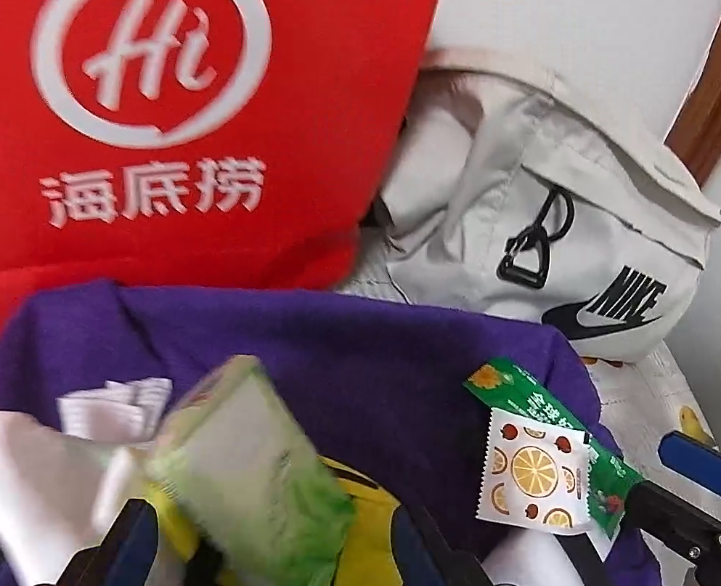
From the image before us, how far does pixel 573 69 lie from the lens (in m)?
0.21

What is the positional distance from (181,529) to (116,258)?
0.13 m

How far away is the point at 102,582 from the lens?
0.199 ft

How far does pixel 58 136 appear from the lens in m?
0.14

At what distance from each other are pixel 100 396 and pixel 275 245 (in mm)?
115

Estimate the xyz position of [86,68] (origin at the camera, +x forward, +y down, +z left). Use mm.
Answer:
(125, -88, 90)

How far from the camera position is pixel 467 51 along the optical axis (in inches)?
8.45

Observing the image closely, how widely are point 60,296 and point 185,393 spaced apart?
0.08 m

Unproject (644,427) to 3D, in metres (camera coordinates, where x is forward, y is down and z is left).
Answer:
(0.323, 0.097, -0.255)

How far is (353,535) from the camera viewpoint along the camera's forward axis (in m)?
0.16

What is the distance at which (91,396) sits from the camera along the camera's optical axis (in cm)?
17.6

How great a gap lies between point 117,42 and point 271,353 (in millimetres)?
169

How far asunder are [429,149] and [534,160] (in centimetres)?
6.0

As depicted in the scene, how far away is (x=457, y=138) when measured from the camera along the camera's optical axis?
0.24 meters

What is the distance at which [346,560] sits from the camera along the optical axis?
0.494 feet

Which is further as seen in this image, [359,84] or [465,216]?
[465,216]

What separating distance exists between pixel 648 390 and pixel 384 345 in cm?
29.9

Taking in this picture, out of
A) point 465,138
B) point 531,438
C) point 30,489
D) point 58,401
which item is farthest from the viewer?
point 465,138

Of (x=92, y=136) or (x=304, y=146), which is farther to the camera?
(x=304, y=146)

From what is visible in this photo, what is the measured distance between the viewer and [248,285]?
0.24 m

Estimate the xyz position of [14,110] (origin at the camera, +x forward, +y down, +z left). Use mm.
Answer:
(120, -78, 120)

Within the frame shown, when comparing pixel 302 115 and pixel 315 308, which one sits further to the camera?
pixel 315 308

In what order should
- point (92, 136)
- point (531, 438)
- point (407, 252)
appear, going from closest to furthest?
point (92, 136)
point (531, 438)
point (407, 252)
